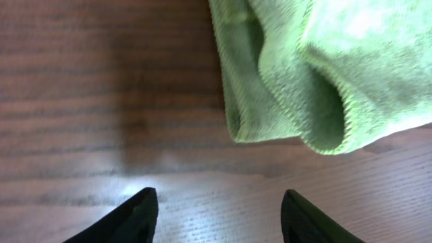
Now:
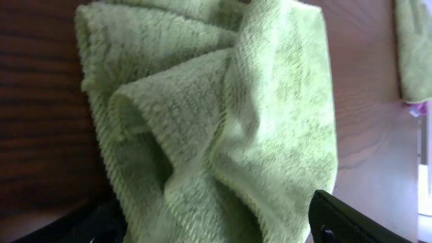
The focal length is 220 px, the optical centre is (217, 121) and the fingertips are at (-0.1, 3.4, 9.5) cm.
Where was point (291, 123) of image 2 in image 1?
[407, 15]
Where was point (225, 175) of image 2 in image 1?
[315, 63]
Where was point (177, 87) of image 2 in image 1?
out of view
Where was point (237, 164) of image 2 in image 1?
[330, 55]
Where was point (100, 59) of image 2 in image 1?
out of view
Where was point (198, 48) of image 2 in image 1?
out of view
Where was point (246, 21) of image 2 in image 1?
out of view
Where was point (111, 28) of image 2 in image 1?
out of view
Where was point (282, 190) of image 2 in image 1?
[383, 82]
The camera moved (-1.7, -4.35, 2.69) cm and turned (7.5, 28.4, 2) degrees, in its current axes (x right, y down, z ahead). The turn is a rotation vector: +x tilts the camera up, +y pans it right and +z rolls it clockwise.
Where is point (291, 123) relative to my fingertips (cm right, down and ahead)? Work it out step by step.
Same point in image 1: (407, 15)
Lens distortion: small
Corrected for the turn = (407, 15) rotated by (-7.5, -28.4, -2) degrees = (259, 64)
Parallax in y = 64 - 123 = -59 px
Pixels from centre = 64 - 121 = -57 px
Depth = (focal length · move down - pixels from centre · move ahead) / parallax = (220 · (-4.35) - (-57) · 2.69) / (-59) = (-957 - (-153.33)) / (-59) = -803.67 / (-59) = 13.6 cm
Right of the camera = (x - centre x) · depth / focal length = (291 - 217) · 13.6 / 220 = 4.6 cm
Down from the camera = (y - centre y) · depth / focal length = (123 - 121) · 13.6 / 220 = 0.1 cm
Offset = (right, down, depth) - fingertips = (4.6, 0.1, 13.6) - (-0.1, 3.4, 9.5) = (4.7, -3.3, 4.1) cm
Would the fingertips close on that exact spot? no
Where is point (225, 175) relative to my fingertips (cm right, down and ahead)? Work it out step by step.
Same point in image 1: (315, 63)
Lens distortion: small
Corrected for the turn = (315, 63) rotated by (-7.5, -28.4, -2) degrees = (198, 96)
Parallax in y = 96 - 175 = -79 px
Pixels from centre = 96 - 121 = -25 px
Depth = (focal length · move down - pixels from centre · move ahead) / parallax = (220 · (-4.35) - (-25) · 2.69) / (-79) = (-957 - (-67.25)) / (-79) = -889.75 / (-79) = 11.3 cm
Right of the camera = (x - centre x) · depth / focal length = (225 - 217) · 11.3 / 220 = 0.4 cm
Down from the camera = (y - centre y) · depth / focal length = (175 - 121) · 11.3 / 220 = 2.8 cm
Offset = (right, down, depth) - fingertips = (0.4, 2.8, 11.3) - (-0.1, 3.4, 9.5) = (0.5, -0.6, 1.8) cm
Would the fingertips close on that exact spot? no
